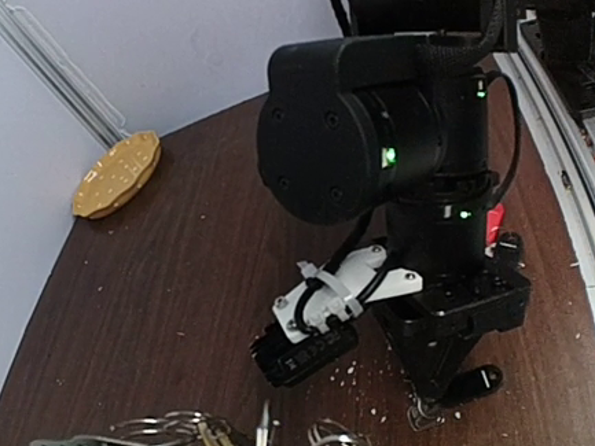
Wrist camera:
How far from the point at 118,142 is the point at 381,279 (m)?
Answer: 0.717
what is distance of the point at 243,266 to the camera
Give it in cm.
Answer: 46.6
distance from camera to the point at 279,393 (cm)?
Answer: 35.0
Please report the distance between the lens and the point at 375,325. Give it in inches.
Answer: 13.9
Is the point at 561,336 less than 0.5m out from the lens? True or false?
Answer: True
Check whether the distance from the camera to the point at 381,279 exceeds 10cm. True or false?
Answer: True
